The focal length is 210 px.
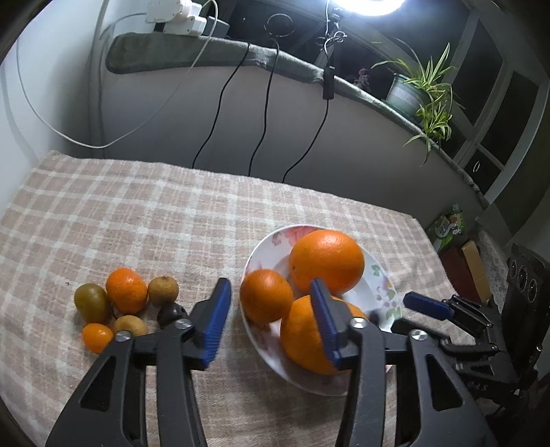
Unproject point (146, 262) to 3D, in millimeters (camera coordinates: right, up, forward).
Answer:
(-117, -33, 173)

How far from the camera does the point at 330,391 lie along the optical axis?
118 millimetres

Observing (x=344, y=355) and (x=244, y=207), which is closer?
(x=344, y=355)

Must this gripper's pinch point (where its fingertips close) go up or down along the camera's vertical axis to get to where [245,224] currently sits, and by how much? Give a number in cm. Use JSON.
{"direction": "up", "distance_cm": 4.0}

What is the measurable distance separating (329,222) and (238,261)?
0.533 ft

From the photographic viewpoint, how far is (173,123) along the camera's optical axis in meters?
0.352

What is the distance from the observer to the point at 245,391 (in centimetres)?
12.7

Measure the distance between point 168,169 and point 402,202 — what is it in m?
0.657

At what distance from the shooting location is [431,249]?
1.241 feet

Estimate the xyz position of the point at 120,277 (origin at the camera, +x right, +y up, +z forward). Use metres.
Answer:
(-0.115, -0.038, 0.128)

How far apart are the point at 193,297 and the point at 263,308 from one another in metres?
0.076

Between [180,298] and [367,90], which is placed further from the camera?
[367,90]

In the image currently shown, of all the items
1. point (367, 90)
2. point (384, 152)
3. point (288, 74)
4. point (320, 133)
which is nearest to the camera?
point (288, 74)

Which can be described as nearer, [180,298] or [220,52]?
[180,298]

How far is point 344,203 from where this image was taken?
1.211 feet

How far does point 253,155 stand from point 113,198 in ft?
0.975

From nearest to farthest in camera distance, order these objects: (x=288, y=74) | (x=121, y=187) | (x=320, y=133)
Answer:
1. (x=121, y=187)
2. (x=288, y=74)
3. (x=320, y=133)

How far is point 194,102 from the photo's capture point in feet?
1.082

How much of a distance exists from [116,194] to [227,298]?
0.696ft

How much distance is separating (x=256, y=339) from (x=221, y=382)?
48mm

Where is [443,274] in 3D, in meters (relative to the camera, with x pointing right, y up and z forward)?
(0.369, -0.098, 0.333)

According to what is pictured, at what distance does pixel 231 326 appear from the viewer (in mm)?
165

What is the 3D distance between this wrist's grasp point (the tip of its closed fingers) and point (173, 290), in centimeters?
8.2

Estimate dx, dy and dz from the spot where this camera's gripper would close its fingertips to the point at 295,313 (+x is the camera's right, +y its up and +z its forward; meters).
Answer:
(0.017, -0.023, 0.004)

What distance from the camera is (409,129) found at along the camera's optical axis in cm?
40.1

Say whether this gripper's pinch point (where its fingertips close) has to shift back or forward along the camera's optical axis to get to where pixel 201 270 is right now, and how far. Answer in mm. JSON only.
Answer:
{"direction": "forward", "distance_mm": 60}

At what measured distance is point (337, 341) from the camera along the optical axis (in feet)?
0.229
